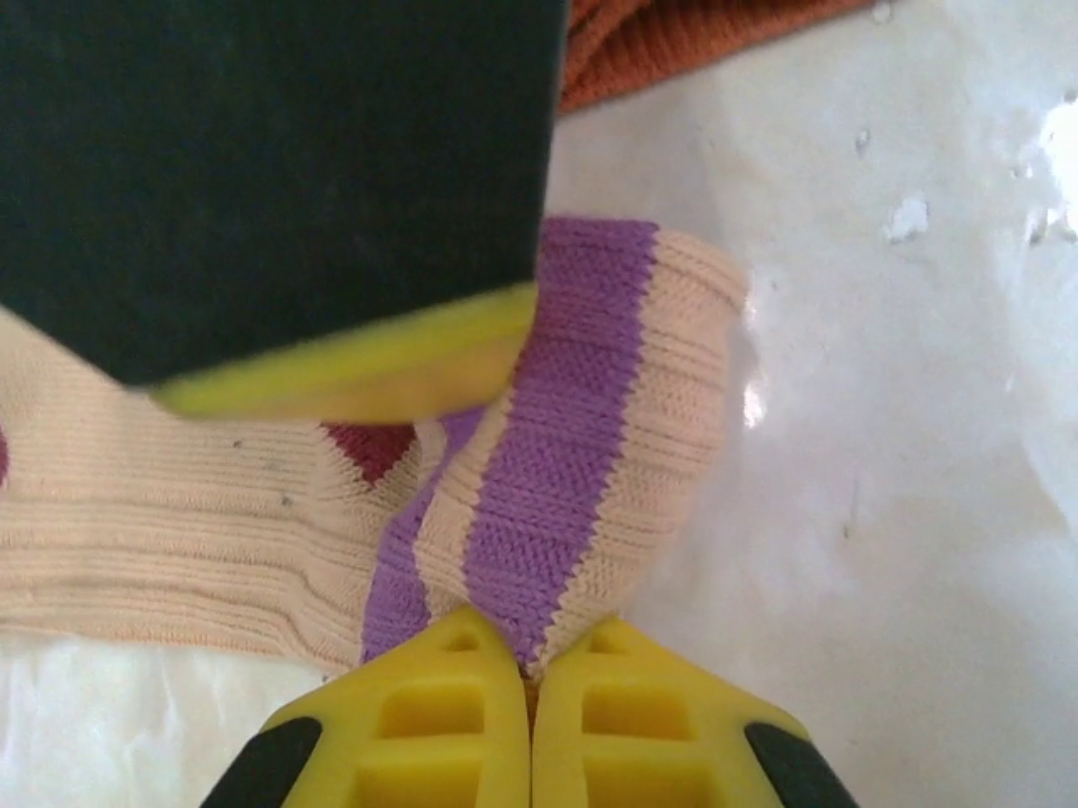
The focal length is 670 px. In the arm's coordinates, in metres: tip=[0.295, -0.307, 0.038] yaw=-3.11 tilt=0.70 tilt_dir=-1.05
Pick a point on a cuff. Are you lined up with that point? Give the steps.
Cuff: at (573, 421)
Spot straight below the gripper: (587, 623)
Offset right in the image ≈ 0.012 m, ignoring height (the point only appears left of the landing spot because of the viewpoint)
Offset up in the image ≈ 0.031 m
Image right, in the arm's axes = (cos(yaw), sin(yaw)) = (cos(-3.11), sin(-3.11)) = (-1.000, -0.032)
Image up, in the arm's axes = (-sin(yaw), cos(yaw)) = (0.032, -1.000)
Move = offset right · image right + offset up · image up = 0.012 · (-1.000, -0.032) + 0.031 · (0.032, -1.000) = (-0.011, -0.031) m
New position = tip + move = (0.295, -0.307) + (-0.011, -0.031) = (0.284, -0.338) m
Length of the move = √((-0.011)² + (-0.031)²) = 0.033 m
Lined up (within 0.02 m)? 0.033 ≥ 0.02, so no
